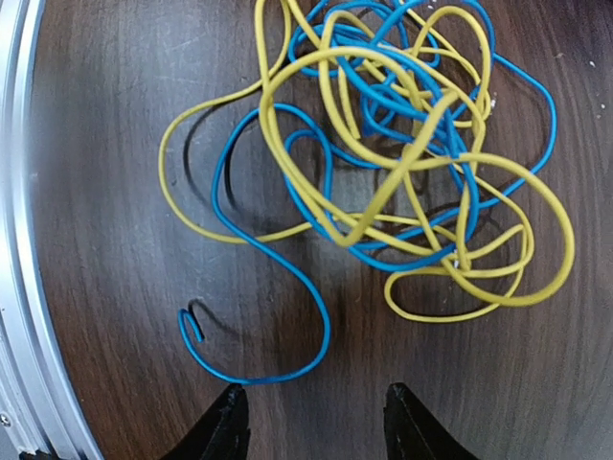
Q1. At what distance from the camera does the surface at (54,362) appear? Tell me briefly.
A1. 0.119m.

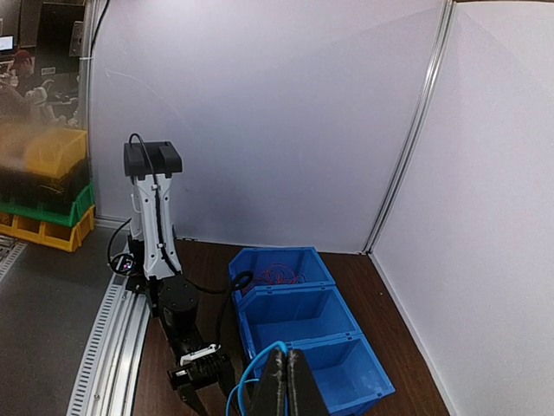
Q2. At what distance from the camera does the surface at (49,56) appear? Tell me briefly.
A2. 0.616m.

